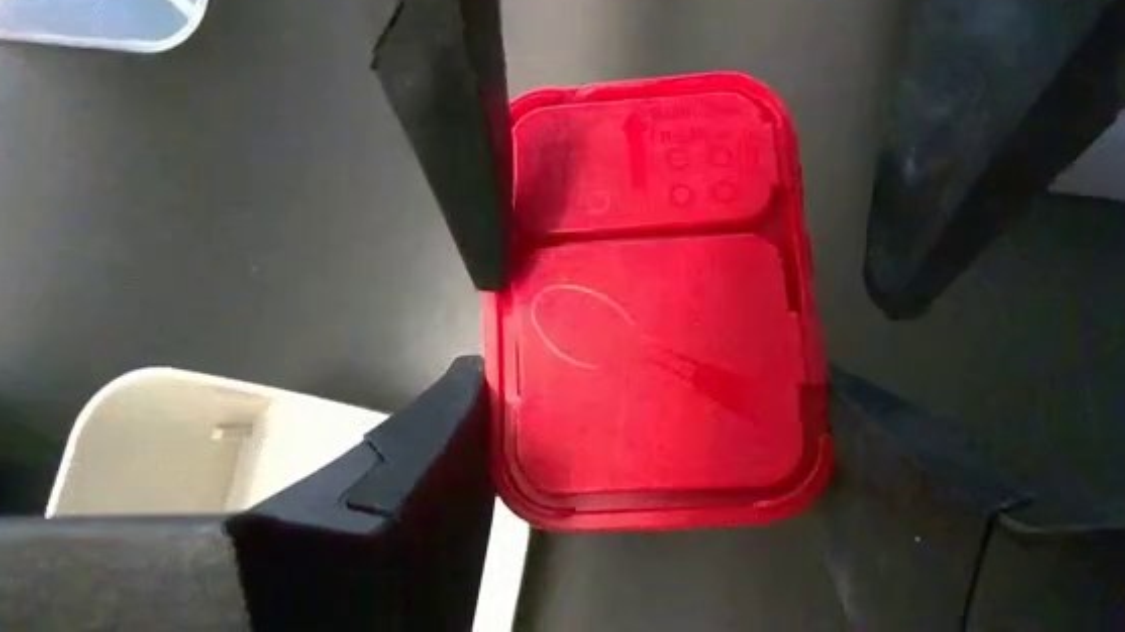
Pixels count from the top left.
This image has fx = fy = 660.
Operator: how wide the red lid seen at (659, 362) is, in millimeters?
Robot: 47mm.
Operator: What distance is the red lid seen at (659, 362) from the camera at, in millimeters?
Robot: 93mm.
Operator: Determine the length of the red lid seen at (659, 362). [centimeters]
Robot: 6.7cm.
